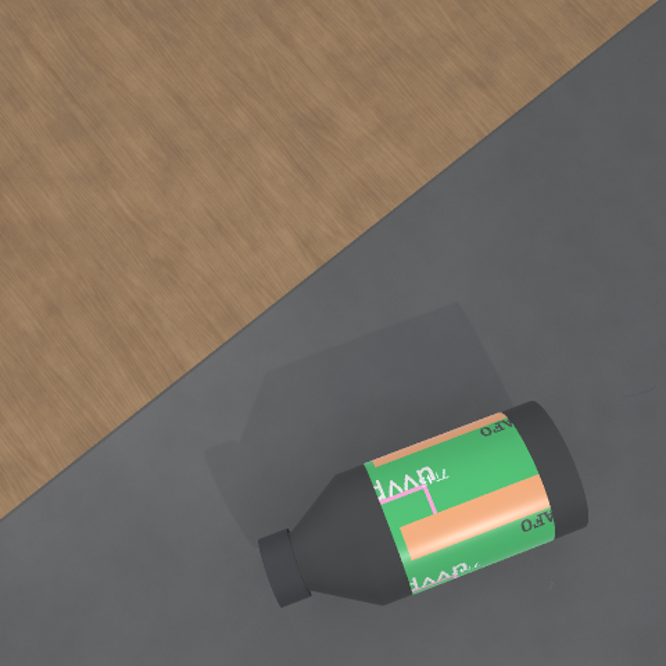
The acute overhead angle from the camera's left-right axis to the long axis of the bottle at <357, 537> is 20°.
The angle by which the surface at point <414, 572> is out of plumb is 47°.
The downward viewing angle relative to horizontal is 77°.
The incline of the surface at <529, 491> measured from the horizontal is 12°.
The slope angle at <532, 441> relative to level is 24°.
